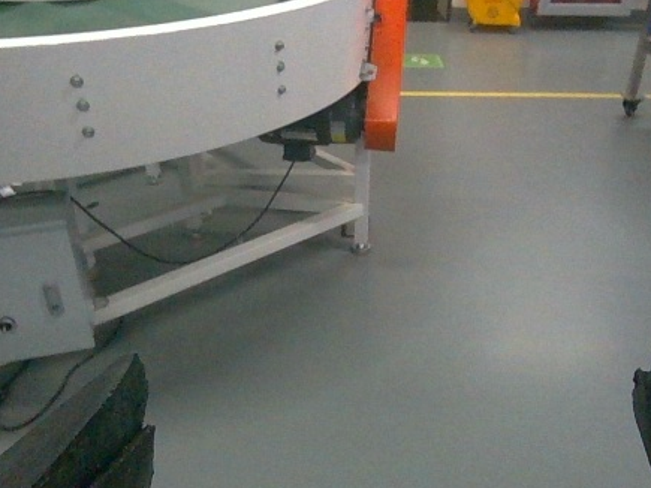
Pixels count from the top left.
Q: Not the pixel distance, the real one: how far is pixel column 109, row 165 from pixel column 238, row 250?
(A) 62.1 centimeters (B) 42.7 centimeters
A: A
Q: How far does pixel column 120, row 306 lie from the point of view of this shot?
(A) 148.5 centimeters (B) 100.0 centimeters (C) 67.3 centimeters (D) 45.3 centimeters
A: A
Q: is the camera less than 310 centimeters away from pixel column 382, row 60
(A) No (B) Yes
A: B
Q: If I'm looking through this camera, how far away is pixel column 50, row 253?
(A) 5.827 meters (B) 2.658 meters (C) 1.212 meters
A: C
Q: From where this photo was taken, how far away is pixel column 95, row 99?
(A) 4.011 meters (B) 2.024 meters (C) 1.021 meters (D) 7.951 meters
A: C
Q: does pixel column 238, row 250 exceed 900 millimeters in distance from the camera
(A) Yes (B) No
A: A
